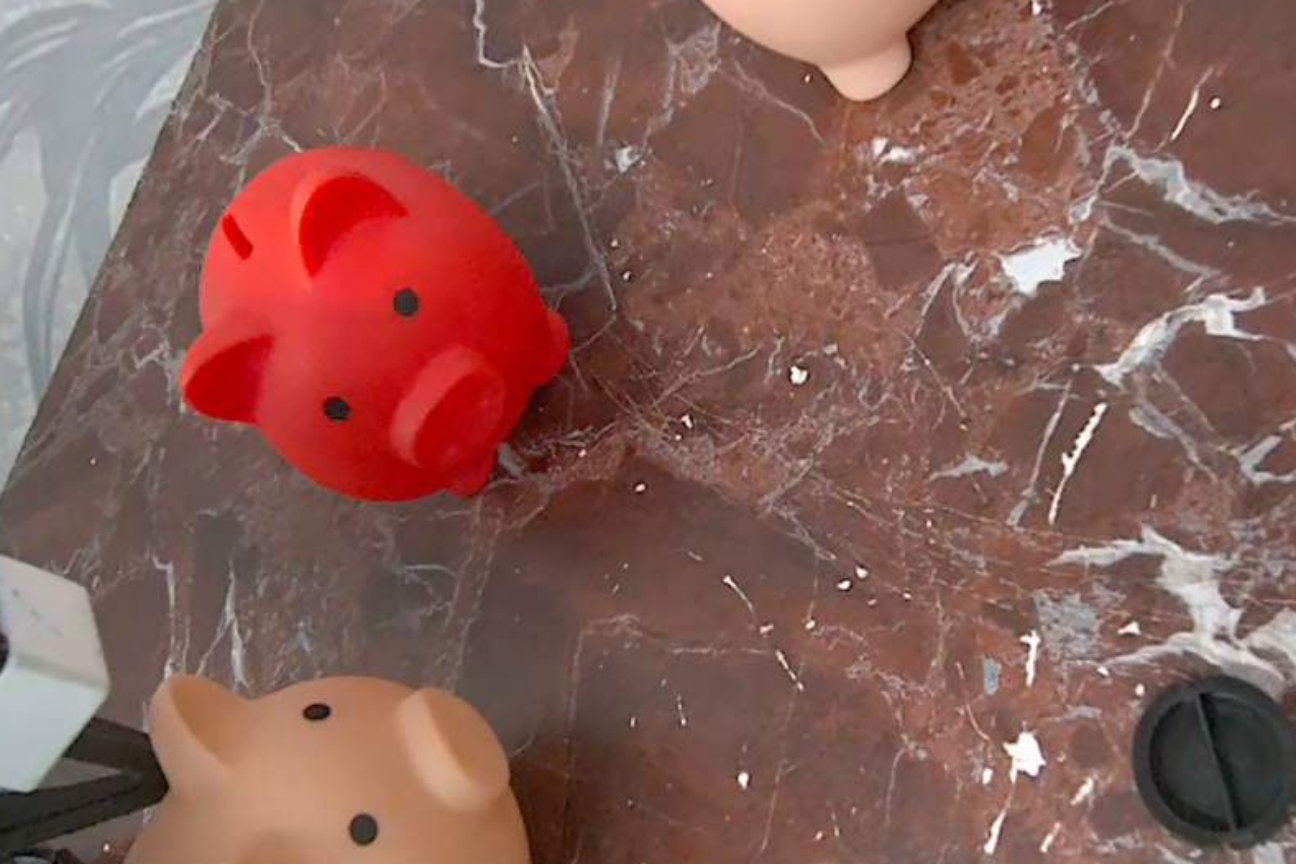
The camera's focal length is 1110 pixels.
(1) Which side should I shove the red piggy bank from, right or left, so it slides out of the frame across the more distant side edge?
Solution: left
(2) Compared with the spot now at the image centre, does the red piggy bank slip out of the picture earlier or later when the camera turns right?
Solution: earlier
